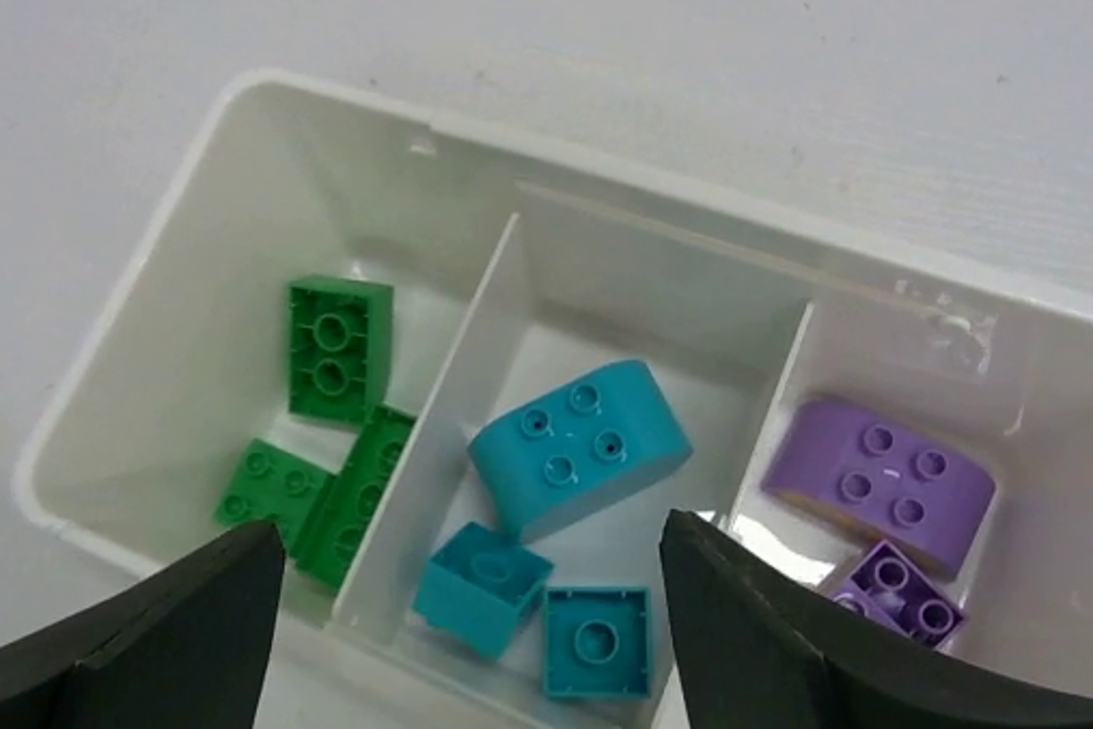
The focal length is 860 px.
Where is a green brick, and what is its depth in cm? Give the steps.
Pixel: (339, 315)
Opposite edges: (340, 279), (340, 421)
Size in pixels = 421 - 279 = 142 px
Real size ≈ 4.9 cm
Depth = focal length · real size / size in pixels = 860 · 4.9 / 142 = 29.7 cm
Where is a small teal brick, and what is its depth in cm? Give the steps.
Pixel: (483, 581)
Opposite edges: (431, 557), (529, 617)
Size in pixels = √((529 - 431)² + (617 - 557)²) = 115 px
Real size ≈ 3.4 cm
Depth = focal length · real size / size in pixels = 860 · 3.4 / 115 = 25.4 cm
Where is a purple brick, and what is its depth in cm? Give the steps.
Pixel: (852, 466)
Opposite edges: (857, 533), (906, 430)
Size in pixels = √((906 - 857)² + (533 - 430)²) = 114 px
Real size ≈ 3.4 cm
Depth = focal length · real size / size in pixels = 860 · 3.4 / 114 = 25.6 cm
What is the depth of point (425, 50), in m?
0.347
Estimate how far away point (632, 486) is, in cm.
26.4
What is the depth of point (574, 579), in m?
0.275
